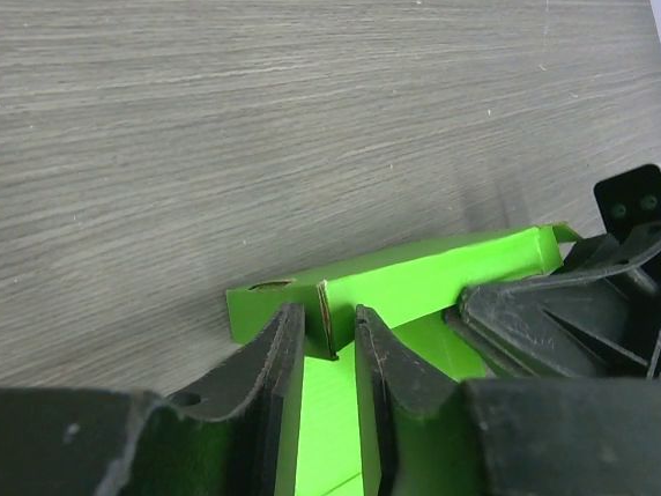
Operator: Of pixel [448, 90] and pixel [304, 12], which one is farther from the camera?
Robot: pixel [448, 90]
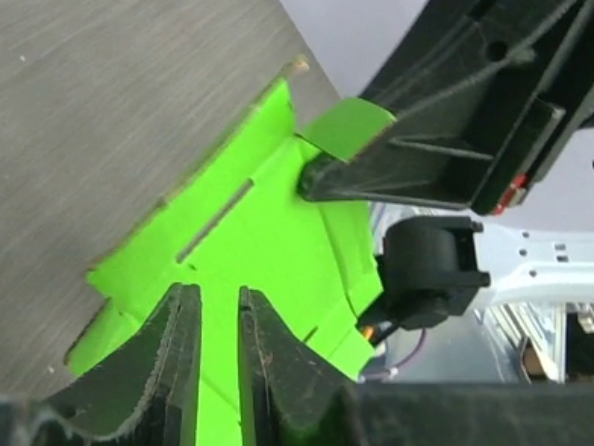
Operator: Of pixel [561, 59] and pixel [28, 188], which one is farther from the camera?
Robot: pixel [28, 188]
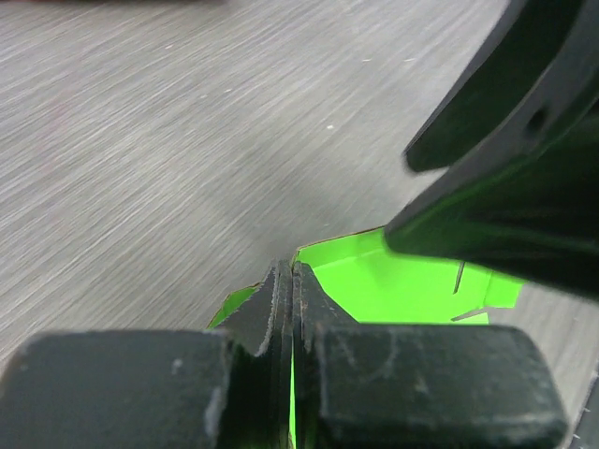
Operator: Of pixel [401, 106] and pixel [138, 77], which one is farther from the camera?
Robot: pixel [401, 106]
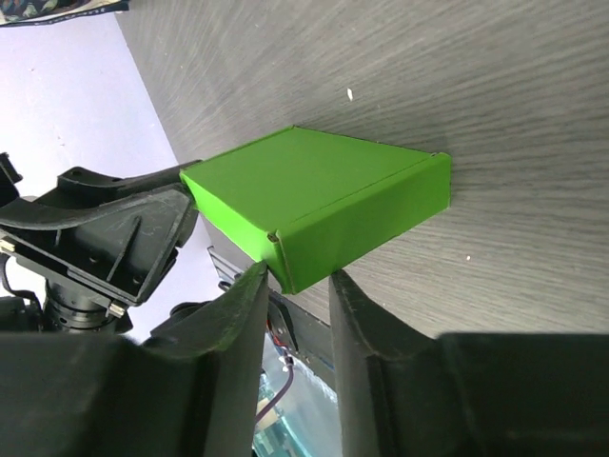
Operator: Of pixel [422, 39] and pixel [413, 148], which one is farther from the camera?
Robot: pixel [413, 148]
